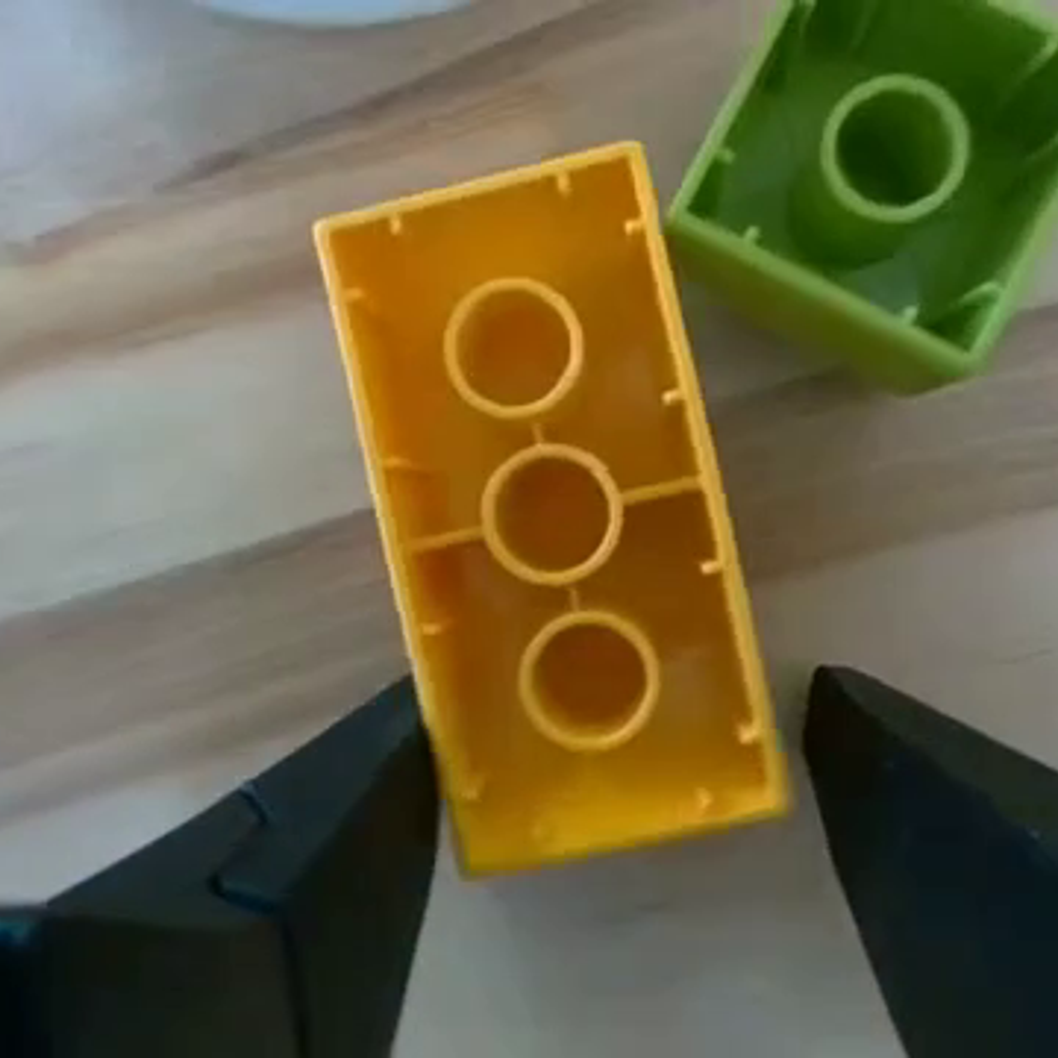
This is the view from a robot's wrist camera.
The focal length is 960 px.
Question: where is the orange block at (498, 277) relative to the green block at (909, 127) in camera left/right, up/down, forward/back terms?
[1] right 40 millimeters; down 14 millimeters; forward 1 millimeter [2] left 40 millimeters; down 14 millimeters; forward 1 millimeter
Answer: [2] left 40 millimeters; down 14 millimeters; forward 1 millimeter

Question: Check this for me: is the orange block at (498, 277) narrower than 43 millimeters?
[1] Yes [2] No
Answer: [1] Yes

